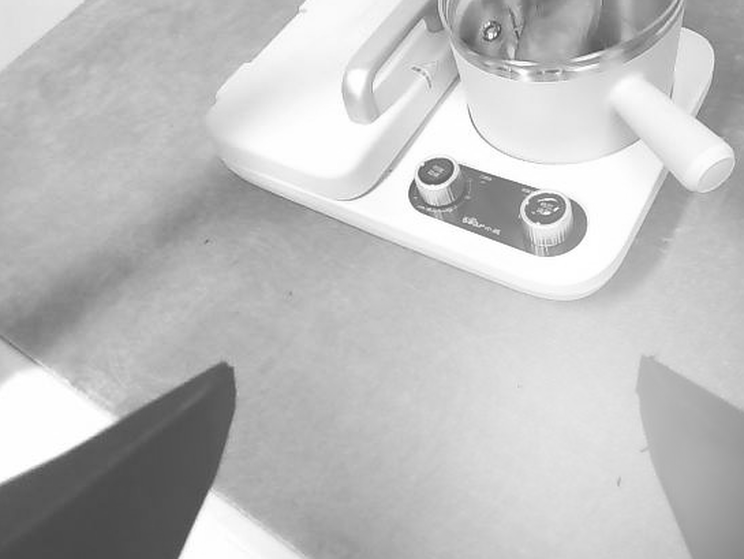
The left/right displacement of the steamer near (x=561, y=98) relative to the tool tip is 7.8 cm to the right.
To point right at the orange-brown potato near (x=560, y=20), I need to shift 8.1 cm to the right and 5.6 cm up.
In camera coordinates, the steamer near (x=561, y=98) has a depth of 38.4 cm.
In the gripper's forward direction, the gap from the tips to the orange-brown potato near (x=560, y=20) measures 31.8 cm.
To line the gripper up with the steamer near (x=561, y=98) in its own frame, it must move 1.1 cm up.
